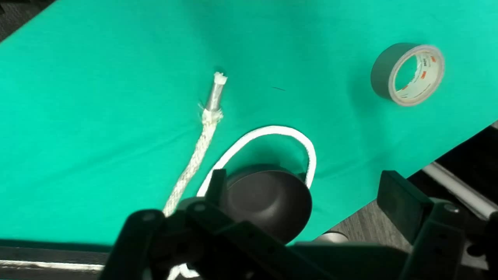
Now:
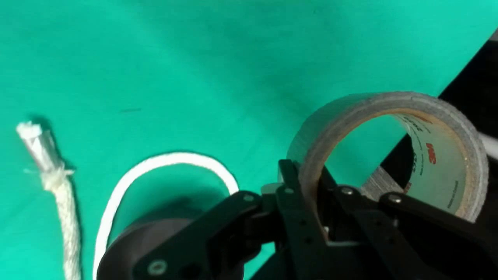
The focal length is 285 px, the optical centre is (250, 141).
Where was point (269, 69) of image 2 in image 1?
[372, 93]
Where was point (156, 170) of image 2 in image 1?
[271, 136]
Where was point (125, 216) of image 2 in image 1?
[234, 161]
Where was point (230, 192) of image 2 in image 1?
[309, 168]
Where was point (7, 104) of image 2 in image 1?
[207, 55]
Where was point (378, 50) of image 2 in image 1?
[437, 106]
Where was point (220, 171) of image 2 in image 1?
[311, 151]
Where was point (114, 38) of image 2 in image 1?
[295, 38]
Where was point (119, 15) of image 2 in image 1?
[306, 25]
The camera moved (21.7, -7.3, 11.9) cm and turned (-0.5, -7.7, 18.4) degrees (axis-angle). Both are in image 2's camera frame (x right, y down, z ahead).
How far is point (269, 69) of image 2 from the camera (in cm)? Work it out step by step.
Match in image 1: (372, 93)
Lens distortion: small
Without the rotation = (372, 93) rotated by (0.5, 7.7, -18.4) degrees = (396, 42)
Disparity in x = 396 - 269 = 127 px
Pixels from centre = 396 - 250 = 146 px
Depth = (focal length · move right - pixels from centre · move ahead) / disparity = (285 · 21.7 - 146 · 11.9) / 127 = (6184.5 - 1737.4) / 127 = 4447.1 / 127 = 35.0 cm
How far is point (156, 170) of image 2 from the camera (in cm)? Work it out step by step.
Match in image 1: (271, 136)
Lens distortion: small
Without the rotation = (271, 136) rotated by (0.5, 7.7, -18.4) degrees = (306, 121)
Disparity in x = 306 - 156 = 150 px
Pixels from centre = 306 - 250 = 56 px
Depth = (focal length · move right - pixels from centre · move ahead) / disparity = (285 · 21.7 - 56 · 11.9) / 150 = (6184.5 - 666.4) / 150 = 5518.1 / 150 = 36.8 cm
